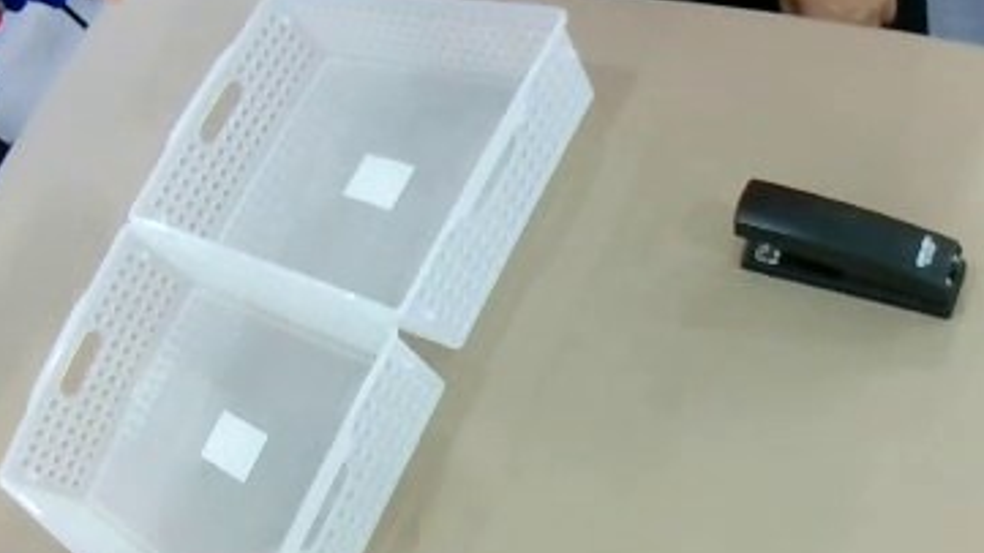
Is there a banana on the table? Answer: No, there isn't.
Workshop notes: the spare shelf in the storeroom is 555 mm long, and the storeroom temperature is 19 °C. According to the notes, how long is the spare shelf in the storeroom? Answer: The spare shelf is 555 mm long.
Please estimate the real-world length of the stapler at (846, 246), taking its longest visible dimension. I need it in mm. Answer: 116 mm
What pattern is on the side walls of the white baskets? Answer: Rows of small holes
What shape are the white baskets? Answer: The baskets are rectangular with open tops.
